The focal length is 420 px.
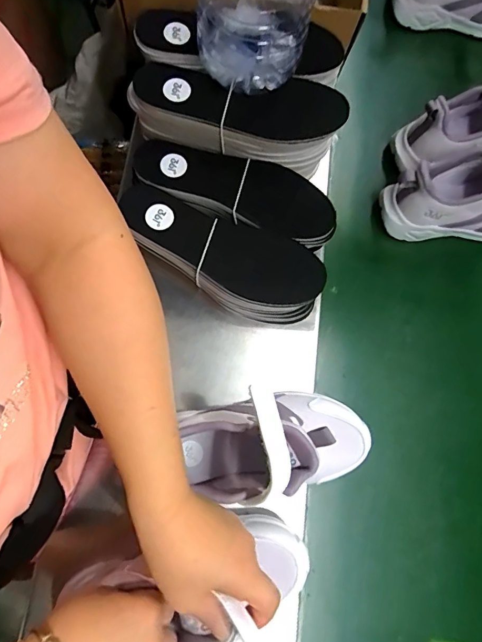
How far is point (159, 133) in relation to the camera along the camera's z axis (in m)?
0.437

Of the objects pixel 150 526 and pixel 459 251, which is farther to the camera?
pixel 459 251

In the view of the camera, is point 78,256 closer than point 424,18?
Yes

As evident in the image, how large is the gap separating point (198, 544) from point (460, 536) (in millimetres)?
313

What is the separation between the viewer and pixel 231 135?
40.7 cm

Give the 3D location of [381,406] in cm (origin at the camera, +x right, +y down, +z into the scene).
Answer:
(15.5, 9.3, 47.3)

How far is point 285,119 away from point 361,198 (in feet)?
0.538

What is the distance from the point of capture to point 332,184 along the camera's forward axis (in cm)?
53.6

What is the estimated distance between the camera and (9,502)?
0.841 ft

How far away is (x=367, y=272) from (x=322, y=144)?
0.525 feet

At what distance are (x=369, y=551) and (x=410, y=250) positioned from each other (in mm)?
331

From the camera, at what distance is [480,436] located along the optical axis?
1.505ft

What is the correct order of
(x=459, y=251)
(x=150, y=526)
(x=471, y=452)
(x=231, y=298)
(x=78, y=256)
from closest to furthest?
(x=78, y=256)
(x=150, y=526)
(x=231, y=298)
(x=471, y=452)
(x=459, y=251)

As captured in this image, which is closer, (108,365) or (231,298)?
(108,365)

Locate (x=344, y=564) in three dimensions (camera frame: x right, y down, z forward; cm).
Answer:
(10.1, 23.7, 42.4)

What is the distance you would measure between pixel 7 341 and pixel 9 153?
0.107 meters

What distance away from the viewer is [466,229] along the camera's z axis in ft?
1.590

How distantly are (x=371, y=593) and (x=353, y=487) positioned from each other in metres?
0.098

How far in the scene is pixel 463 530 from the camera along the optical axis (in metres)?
0.443

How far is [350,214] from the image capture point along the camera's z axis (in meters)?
0.517

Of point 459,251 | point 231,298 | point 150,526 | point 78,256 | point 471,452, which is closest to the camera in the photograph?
point 78,256

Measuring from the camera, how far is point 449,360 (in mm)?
474

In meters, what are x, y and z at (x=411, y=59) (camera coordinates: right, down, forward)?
(0.250, -0.387, 0.603)
